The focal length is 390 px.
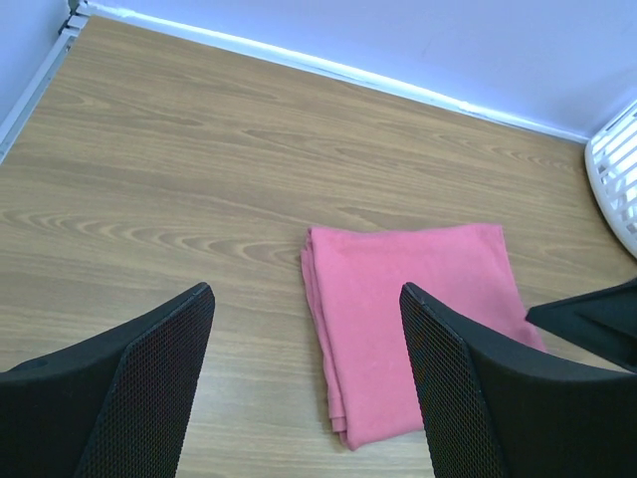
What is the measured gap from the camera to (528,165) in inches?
23.87

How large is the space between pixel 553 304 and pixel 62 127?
1.715 ft

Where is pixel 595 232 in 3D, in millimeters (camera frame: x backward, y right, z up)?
(-575, 410, 17)

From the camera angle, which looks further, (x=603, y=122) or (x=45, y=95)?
(x=603, y=122)

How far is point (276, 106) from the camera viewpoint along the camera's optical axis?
52.9 centimetres

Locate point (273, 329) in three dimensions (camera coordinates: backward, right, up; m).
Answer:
(-0.386, -0.047, -0.084)

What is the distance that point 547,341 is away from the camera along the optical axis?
0.463 metres

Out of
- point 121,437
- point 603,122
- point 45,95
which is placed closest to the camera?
point 121,437

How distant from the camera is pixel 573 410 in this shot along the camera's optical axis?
4.8 centimetres

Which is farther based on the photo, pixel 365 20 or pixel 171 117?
pixel 365 20

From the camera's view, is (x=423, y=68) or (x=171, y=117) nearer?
(x=171, y=117)

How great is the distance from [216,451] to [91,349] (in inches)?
11.26

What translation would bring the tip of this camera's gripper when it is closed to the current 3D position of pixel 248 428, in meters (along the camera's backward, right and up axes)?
(-0.190, -0.057, -0.143)

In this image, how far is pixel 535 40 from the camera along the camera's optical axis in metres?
0.548

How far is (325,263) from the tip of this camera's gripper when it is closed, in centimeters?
27.1

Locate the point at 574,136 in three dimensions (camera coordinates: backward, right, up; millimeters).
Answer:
(-675, 444, 187)

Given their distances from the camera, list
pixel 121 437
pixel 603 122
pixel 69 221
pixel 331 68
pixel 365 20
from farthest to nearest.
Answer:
1. pixel 603 122
2. pixel 331 68
3. pixel 365 20
4. pixel 69 221
5. pixel 121 437

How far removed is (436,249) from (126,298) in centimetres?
34.5

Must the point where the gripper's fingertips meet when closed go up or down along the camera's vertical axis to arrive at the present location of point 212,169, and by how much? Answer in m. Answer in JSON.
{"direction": "up", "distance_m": 0.105}

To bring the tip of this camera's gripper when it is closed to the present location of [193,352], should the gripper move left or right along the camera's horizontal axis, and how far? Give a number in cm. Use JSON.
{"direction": "left", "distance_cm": 3.5}

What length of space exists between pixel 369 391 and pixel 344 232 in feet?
0.569

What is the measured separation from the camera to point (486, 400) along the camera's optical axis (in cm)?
7.3

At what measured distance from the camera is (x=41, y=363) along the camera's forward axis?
3.00 inches

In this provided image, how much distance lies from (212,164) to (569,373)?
17.45 inches

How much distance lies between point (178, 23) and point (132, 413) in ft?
2.013

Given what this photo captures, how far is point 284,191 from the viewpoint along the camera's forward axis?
46.5 cm

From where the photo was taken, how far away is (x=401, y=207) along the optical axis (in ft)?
1.644
